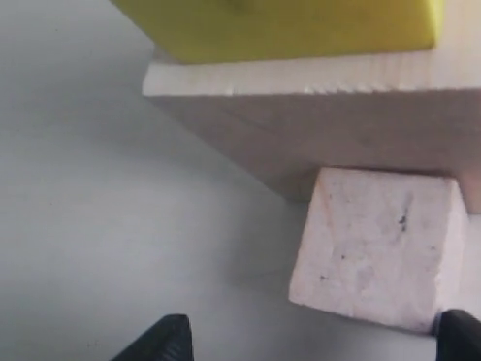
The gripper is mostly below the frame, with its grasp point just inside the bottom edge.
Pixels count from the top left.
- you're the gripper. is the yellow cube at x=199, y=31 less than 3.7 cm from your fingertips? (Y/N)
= N
